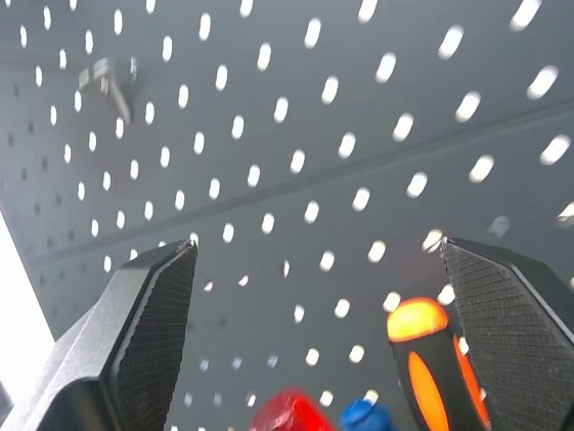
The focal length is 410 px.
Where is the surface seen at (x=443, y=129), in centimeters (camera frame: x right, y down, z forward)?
(5.6, -3.1, 14.5)

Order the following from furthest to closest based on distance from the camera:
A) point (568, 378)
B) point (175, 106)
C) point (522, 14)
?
point (175, 106), point (522, 14), point (568, 378)

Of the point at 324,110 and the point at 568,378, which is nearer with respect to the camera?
the point at 568,378

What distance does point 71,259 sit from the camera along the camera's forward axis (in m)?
0.252

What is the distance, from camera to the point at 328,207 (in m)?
0.170

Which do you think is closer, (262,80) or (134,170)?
(262,80)

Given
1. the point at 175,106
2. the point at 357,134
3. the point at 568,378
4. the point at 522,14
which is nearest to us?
the point at 568,378

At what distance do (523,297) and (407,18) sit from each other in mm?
110

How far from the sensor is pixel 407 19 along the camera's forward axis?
0.142 meters

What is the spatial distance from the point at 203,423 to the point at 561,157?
22.2 centimetres

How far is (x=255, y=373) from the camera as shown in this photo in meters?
0.209

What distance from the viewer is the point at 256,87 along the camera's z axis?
17.5 centimetres

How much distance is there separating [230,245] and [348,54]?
101 millimetres

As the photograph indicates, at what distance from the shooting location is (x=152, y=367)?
0.230 feet

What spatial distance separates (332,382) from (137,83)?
0.573 feet

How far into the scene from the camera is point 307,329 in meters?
0.189

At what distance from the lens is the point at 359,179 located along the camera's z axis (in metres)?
0.162

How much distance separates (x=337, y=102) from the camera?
16.0 centimetres

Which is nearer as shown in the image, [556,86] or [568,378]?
[568,378]

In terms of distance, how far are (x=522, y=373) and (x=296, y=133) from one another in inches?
4.87

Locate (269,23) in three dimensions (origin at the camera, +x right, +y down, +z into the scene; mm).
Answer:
(-7, -79, 165)

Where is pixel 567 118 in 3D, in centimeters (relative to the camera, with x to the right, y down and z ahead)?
(9.0, -3.1, 12.8)

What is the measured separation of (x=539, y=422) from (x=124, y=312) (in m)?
0.072
